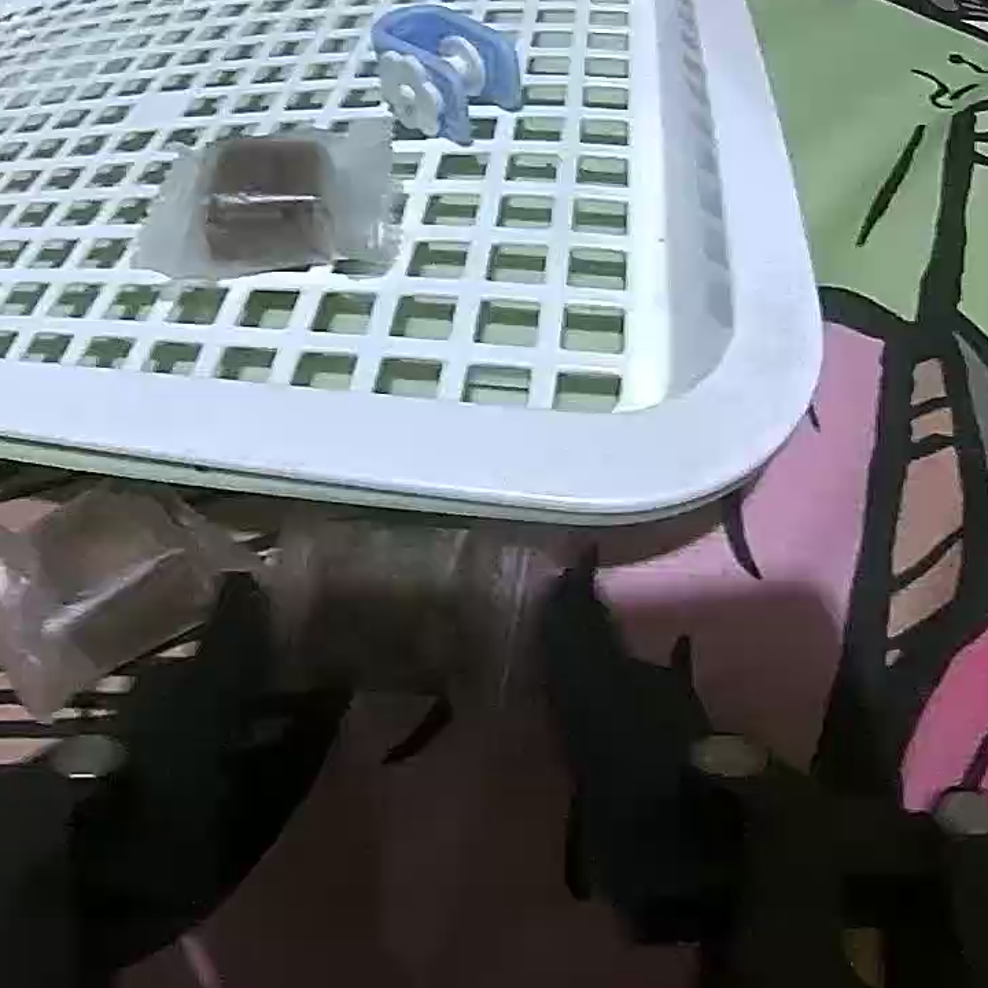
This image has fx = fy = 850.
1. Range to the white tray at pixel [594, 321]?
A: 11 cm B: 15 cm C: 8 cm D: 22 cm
B: 15 cm
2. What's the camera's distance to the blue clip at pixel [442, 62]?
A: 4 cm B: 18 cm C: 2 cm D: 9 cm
B: 18 cm
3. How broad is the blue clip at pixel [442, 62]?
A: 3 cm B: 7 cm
A: 3 cm
